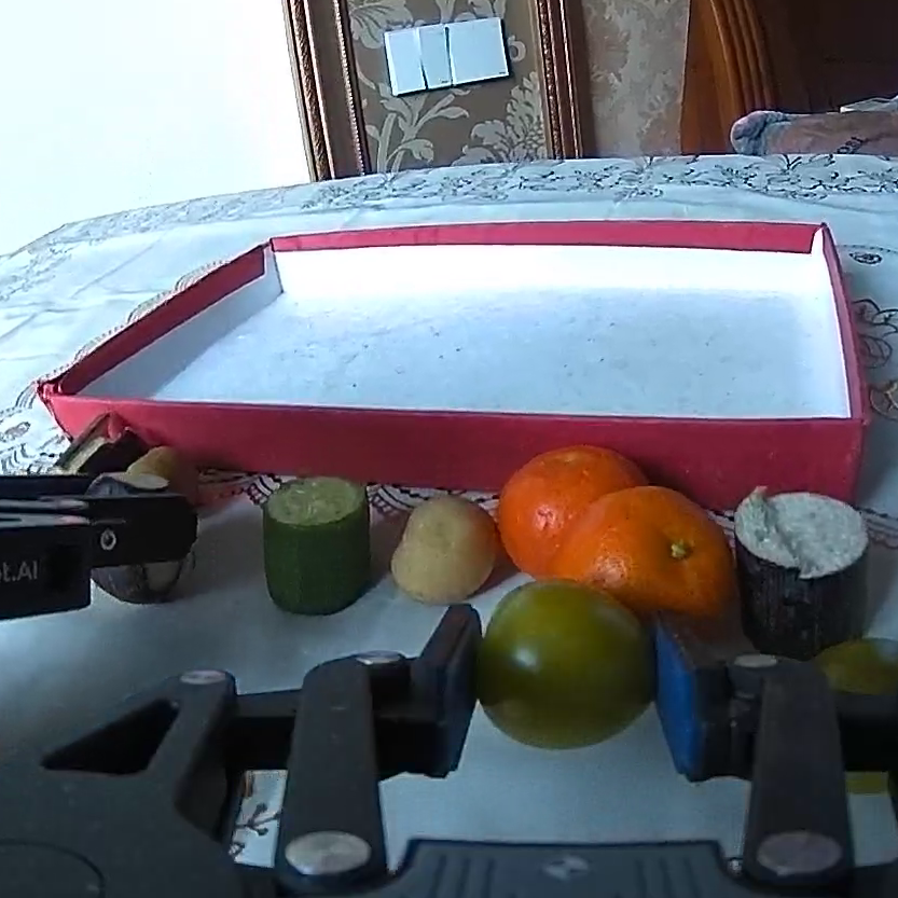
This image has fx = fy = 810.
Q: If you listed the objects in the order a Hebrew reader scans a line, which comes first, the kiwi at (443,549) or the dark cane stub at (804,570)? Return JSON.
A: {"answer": "the dark cane stub"}
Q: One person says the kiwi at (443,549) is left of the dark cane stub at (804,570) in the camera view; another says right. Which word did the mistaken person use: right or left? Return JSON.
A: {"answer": "right"}
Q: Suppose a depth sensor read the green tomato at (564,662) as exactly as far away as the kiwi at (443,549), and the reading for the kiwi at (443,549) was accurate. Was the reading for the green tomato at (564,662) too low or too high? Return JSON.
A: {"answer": "too high"}
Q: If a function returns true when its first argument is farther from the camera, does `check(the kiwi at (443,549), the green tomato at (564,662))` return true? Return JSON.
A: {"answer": "yes"}
